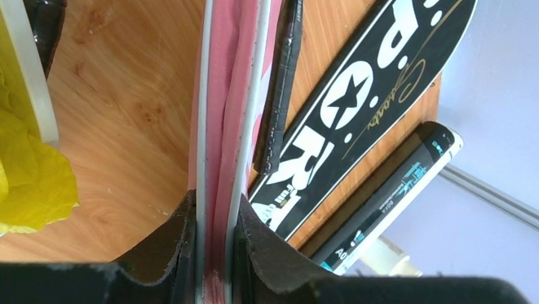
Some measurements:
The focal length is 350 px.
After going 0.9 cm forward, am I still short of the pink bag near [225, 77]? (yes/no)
Yes.
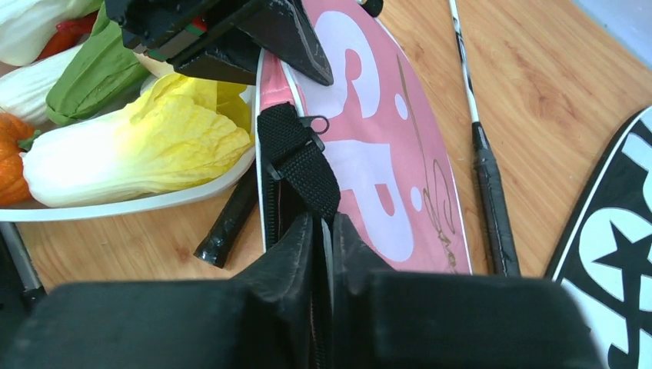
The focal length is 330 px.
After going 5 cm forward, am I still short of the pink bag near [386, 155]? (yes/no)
Yes.
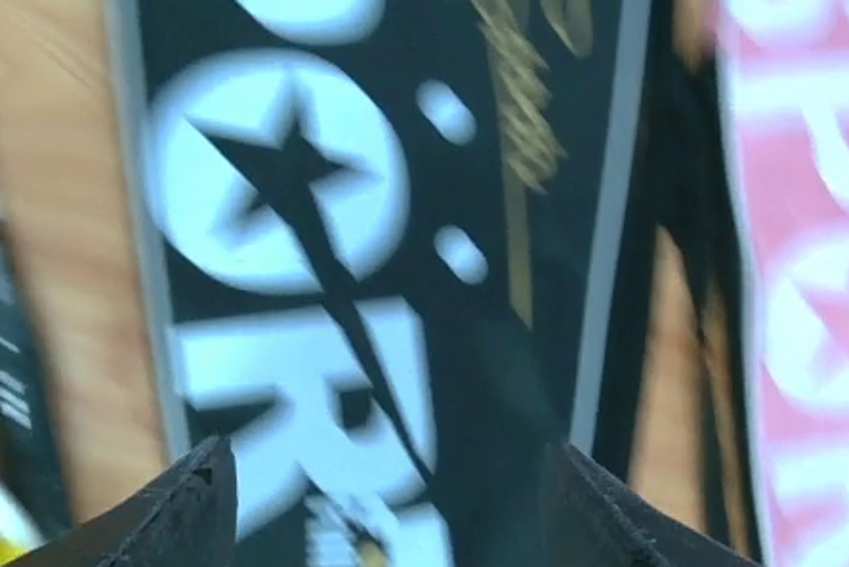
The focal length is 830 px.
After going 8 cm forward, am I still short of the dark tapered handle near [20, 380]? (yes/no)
Yes.
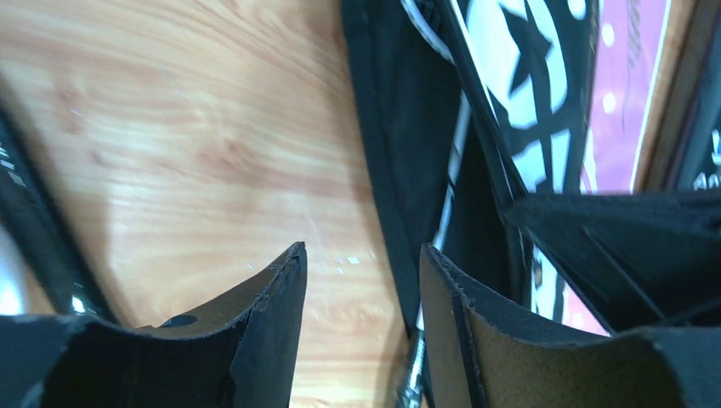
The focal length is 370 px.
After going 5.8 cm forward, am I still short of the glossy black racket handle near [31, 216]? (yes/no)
No.
